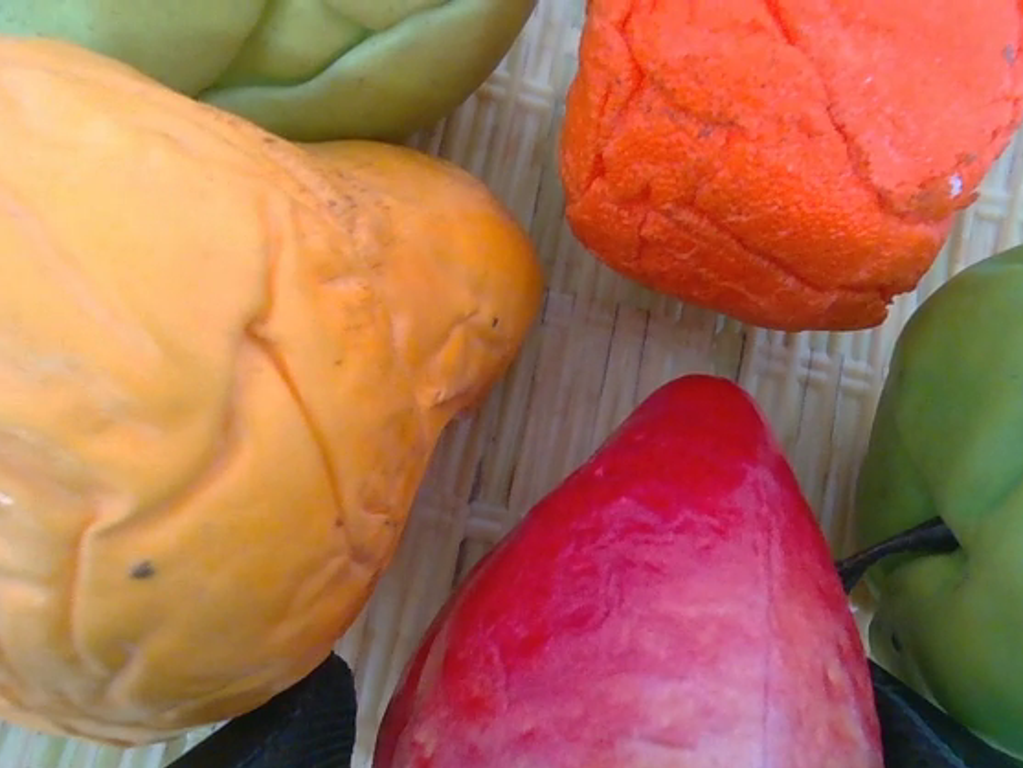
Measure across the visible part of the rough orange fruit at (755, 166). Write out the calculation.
Real size ≈ 4.8 cm
Opposite edges: (561, 166), (990, 166)
Apparent size = 990 - 561 = 429 px
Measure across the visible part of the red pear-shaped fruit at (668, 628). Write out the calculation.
Real size ≈ 4.9 cm
Opposite edges: (430, 628), (856, 628)
Apparent size = 856 - 430 = 426 px
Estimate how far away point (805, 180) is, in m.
0.074
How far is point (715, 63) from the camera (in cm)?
7.0
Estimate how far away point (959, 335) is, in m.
0.081
